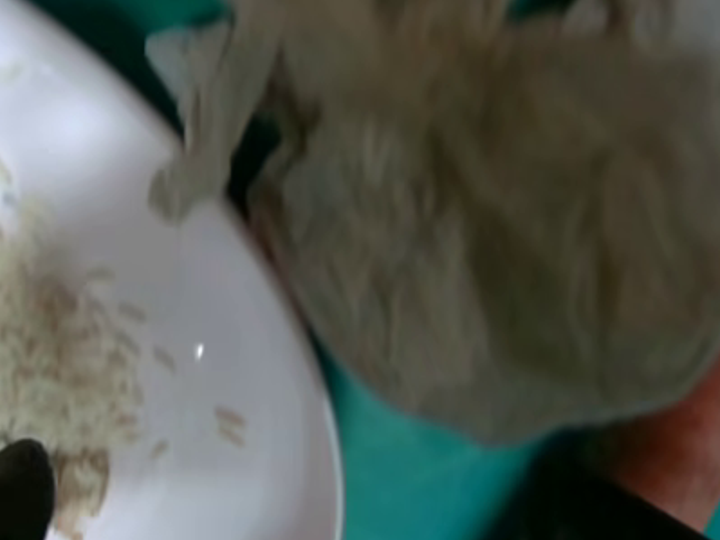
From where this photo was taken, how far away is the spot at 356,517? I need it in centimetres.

Approximately 12.7 centimetres.

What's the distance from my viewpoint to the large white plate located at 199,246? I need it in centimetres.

Approximately 8.9 centimetres.

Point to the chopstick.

Not in the image.

